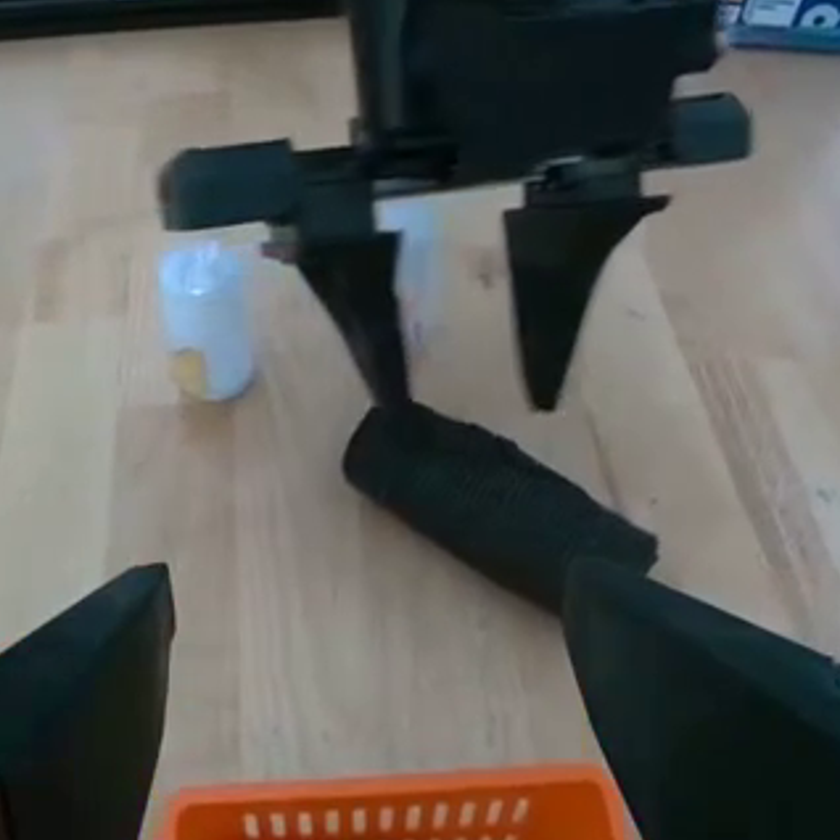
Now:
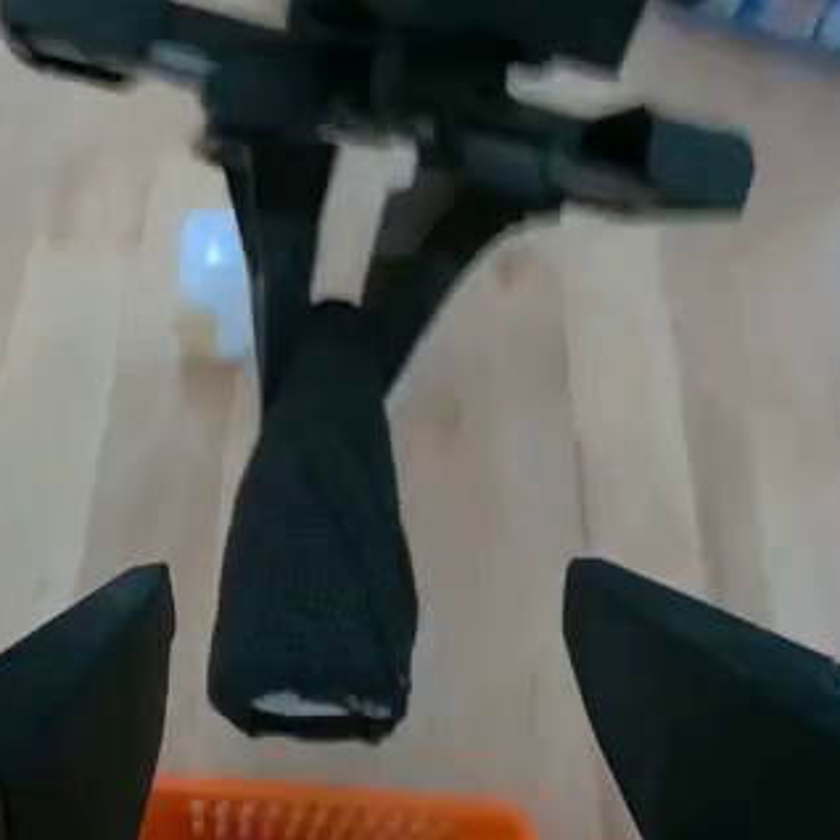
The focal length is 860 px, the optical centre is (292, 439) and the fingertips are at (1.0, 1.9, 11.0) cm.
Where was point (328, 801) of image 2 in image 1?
[393, 796]
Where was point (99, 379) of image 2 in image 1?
[101, 433]
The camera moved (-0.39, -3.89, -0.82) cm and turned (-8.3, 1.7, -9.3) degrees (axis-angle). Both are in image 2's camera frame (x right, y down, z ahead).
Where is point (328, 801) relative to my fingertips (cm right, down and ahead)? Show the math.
Match in image 1: (393, 796)
Lens distortion: small
With the camera's turn undone = (393, 796) rotated by (8.3, -1.7, 9.3) degrees = (317, 666)
Parallax in y = 666 - 801 = -135 px
Pixels from centre = 666 - 439 = 227 px
Depth = (focal length * move down - pixels from centre * move ahead) / parallax = (860 * (-3.89) - 227 * (-0.82)) / (-135) = (-3345.4 - (-186.14)) / (-135) = -3159.26 / (-135) = 23.4 cm
Right of the camera = (x - centre x) * depth / focal length = (328 - 292) * 23.4 / 860 = 1.0 cm
Down from the camera = (y - centre y) * depth / focal length = (801 - 439) * 23.4 / 860 = 9.8 cm
From the fingertips = (right, down, depth) - fingertips = (1.0, 9.8, 23.4) - (1.0, 1.9, 11.0) = (0.0, 7.9, 12.4) cm
If I closed now, would that point be between the fingertips? no
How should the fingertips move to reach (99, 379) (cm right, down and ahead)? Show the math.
Match in image 1: (101, 433)
Lens distortion: small
With the camera's turn undone = (101, 433) rotated by (8.3, -1.7, 9.3) degrees = (85, 274)
Parallax in y = 274 - 379 = -105 px
Pixels from centre = 274 - 439 = -165 px
Depth = (focal length * move down - pixels from centre * move ahead) / parallax = (860 * (-3.89) - (-165) * (-0.82)) / (-105) = (-3345.4 - 135.3) / (-105) = -3480.7 / (-105) = 33.1 cm
Right of the camera = (x - centre x) * depth / focal length = (99 - 292) * 33.1 / 860 = -7.4 cm
Down from the camera = (y - centre y) * depth / focal length = (379 - 439) * 33.1 / 860 = -2.3 cm
From the fingertips = (right, down, depth) - fingertips = (-7.4, -2.3, 33.1) - (1.0, 1.9, 11.0) = (-8.4, -4.2, 22.1) cm
If I closed now, would that point be between the fingertips? no
